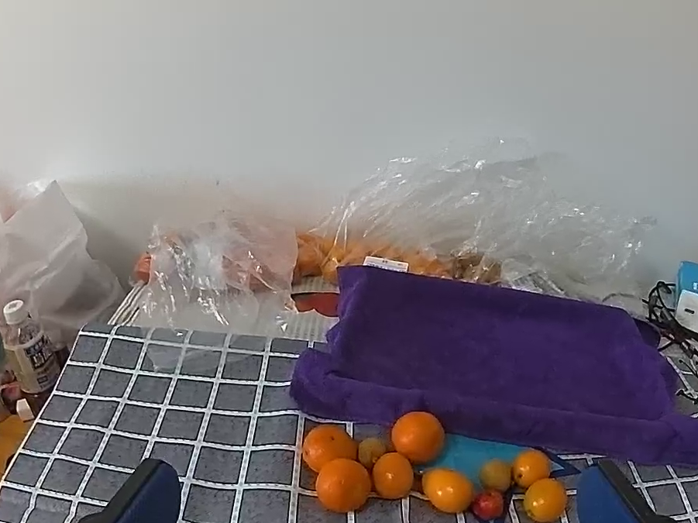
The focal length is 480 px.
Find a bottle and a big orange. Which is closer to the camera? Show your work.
Bottle: at (32, 353), depth ≈ 46.1 cm
Big orange: at (324, 445), depth ≈ 35.0 cm
Compare the depths: 35.0 < 46.1
Answer: big orange
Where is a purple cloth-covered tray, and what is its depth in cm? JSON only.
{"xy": [505, 364], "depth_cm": 48.7}
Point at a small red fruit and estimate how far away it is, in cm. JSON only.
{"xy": [488, 504], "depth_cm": 32.7}
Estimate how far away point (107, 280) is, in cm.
62.8
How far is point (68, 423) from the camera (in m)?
0.359
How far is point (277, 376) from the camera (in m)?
0.444
